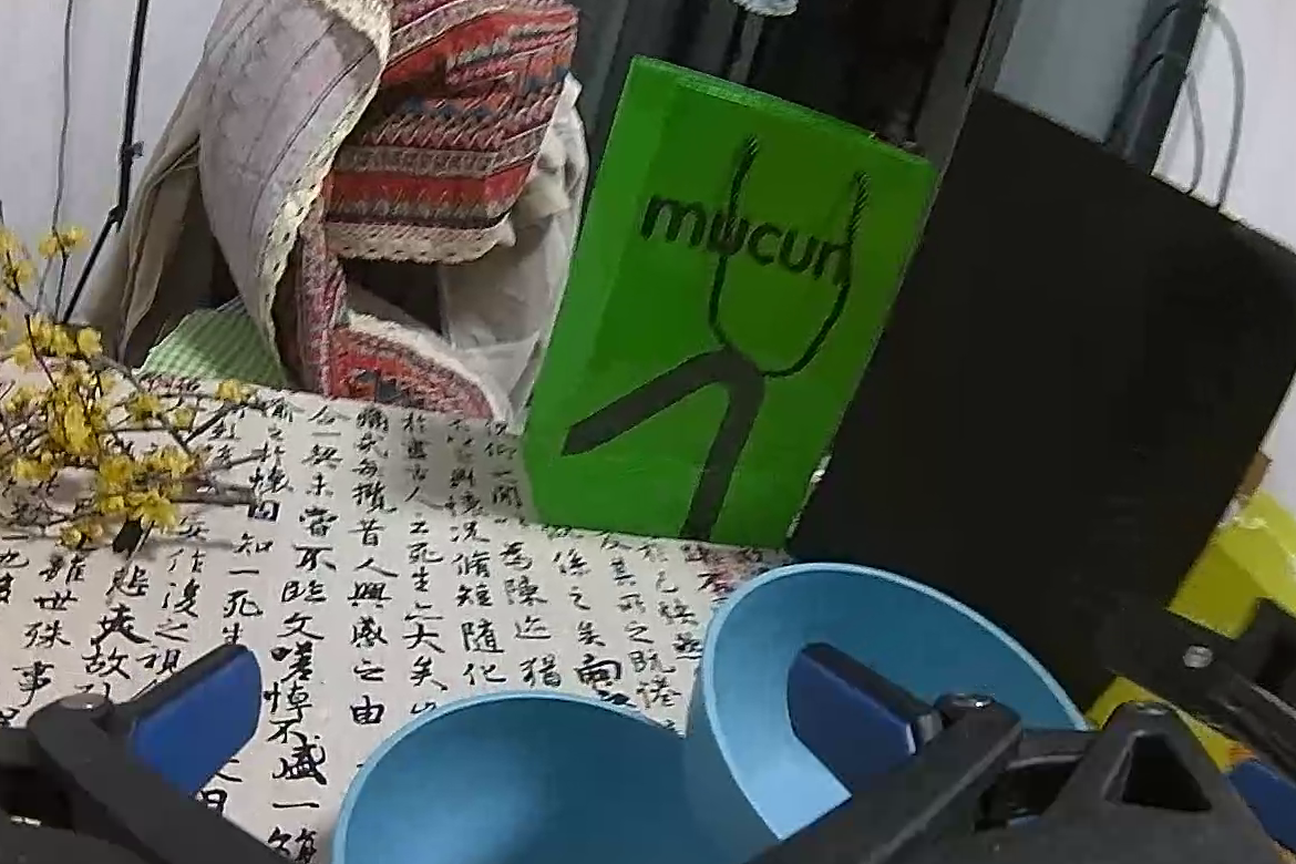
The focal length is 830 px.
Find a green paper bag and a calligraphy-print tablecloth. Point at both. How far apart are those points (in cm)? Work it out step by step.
Green paper bag: pixel (712, 342), depth ≈ 46.3 cm
Calligraphy-print tablecloth: pixel (336, 553), depth ≈ 45.0 cm
Offset in the image plane ≈ 24.2 cm
Depth offset = 46.3 − 45.0 = 1.3 cm
Distance = √(offset in the image plane² + depth offset²) = √(24.2² + 1.3²) = 24.2 cm
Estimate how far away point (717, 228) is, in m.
0.426
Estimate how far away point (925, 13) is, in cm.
261.4
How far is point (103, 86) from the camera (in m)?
1.407
